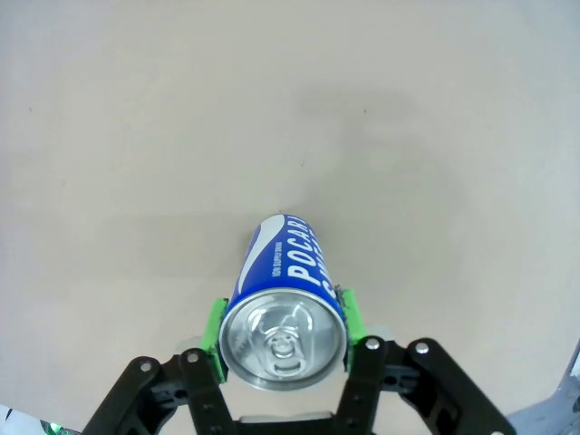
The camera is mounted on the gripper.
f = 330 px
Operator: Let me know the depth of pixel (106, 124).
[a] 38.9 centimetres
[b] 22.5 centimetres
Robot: [b]
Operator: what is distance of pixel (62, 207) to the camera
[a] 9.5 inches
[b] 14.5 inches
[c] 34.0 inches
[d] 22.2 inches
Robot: [a]
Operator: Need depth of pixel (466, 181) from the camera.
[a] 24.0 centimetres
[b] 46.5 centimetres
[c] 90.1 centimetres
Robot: [a]
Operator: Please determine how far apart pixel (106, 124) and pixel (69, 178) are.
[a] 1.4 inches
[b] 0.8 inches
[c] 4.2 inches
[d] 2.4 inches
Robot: [d]
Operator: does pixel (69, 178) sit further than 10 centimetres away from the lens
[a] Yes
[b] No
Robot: [a]
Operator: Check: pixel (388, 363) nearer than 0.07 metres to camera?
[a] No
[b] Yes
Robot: [a]
